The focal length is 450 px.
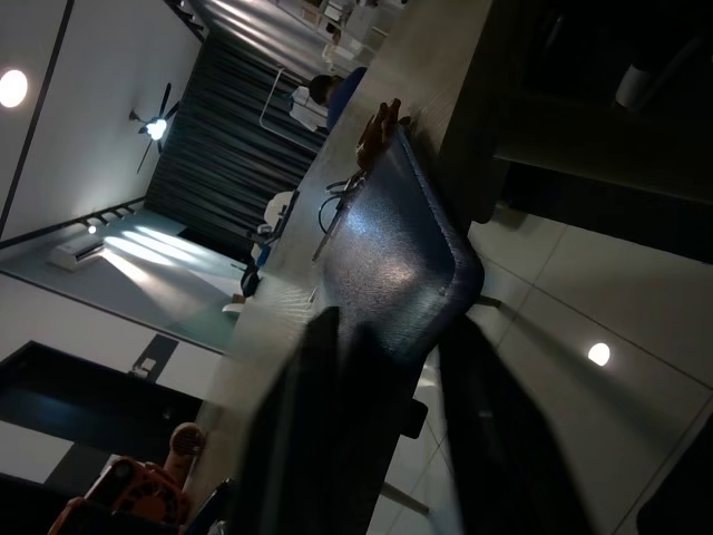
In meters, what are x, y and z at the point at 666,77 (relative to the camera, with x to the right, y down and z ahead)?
(0.658, -0.406, 0.930)

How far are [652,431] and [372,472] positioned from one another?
897 mm

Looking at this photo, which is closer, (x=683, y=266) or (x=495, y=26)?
(x=495, y=26)

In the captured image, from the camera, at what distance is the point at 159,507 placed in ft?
1.339

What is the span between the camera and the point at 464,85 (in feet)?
0.639

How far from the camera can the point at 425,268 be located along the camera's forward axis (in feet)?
0.307

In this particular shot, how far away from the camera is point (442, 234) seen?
0.093m

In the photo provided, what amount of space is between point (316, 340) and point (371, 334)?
0.052 ft

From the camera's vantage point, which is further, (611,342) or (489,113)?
(611,342)

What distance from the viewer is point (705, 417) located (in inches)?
28.13

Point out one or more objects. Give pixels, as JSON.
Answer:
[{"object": "pouch", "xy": [390, 246]}]

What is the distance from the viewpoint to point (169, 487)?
427mm

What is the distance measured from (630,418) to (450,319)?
3.065 feet

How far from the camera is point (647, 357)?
839mm

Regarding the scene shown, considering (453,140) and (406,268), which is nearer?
(406,268)

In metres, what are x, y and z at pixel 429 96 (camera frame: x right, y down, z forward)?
(0.038, -0.090, 0.232)

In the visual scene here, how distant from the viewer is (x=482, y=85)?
0.669ft

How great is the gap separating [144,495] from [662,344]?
875 millimetres
